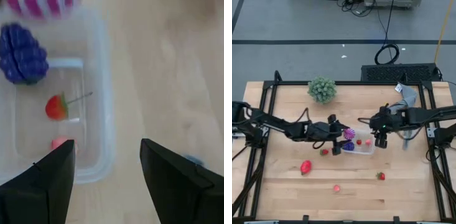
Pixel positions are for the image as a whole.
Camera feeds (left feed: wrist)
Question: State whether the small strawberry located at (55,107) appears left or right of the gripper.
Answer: left

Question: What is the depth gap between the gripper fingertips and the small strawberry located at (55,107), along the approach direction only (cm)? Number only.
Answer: 10.7

